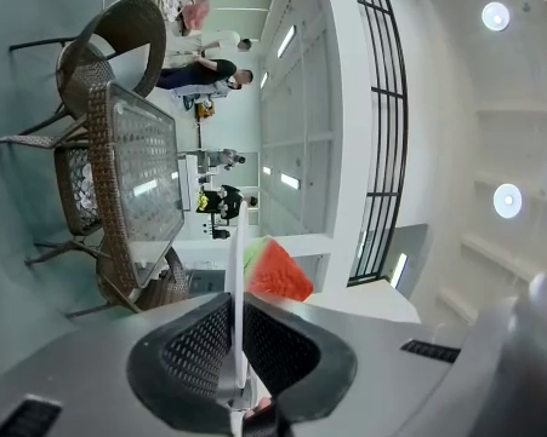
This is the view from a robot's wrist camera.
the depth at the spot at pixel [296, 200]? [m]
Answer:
~4.075 m
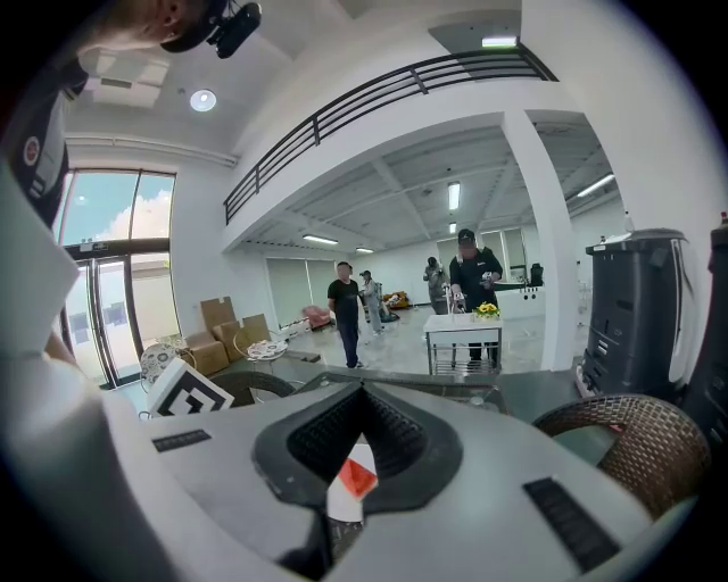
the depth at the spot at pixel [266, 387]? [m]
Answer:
~0.651 m
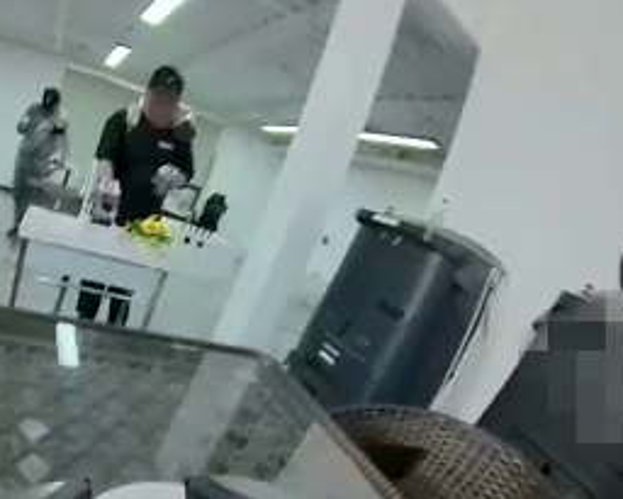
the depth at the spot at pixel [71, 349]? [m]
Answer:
~0.308 m
